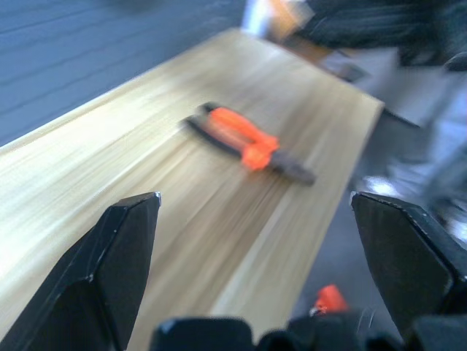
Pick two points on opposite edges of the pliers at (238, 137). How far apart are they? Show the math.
Physical size ≈ 15.7 cm
Endpoints: (199, 112), (312, 184)
Apparent size = √((312 − 199)² + (184 − 112)²) = 134 px
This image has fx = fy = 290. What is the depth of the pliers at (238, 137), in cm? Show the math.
Depth = focal length × physical size ÷ apparent size = 290 × 15.7 ÷ 134 = 34.0 cm
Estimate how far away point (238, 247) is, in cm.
25.2
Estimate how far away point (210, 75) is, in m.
0.403
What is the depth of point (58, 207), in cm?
23.9
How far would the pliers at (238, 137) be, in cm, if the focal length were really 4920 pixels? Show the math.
Depth = focal length × physical size ÷ apparent size = 4920 × 15.7 ÷ 134 = 576.4 cm
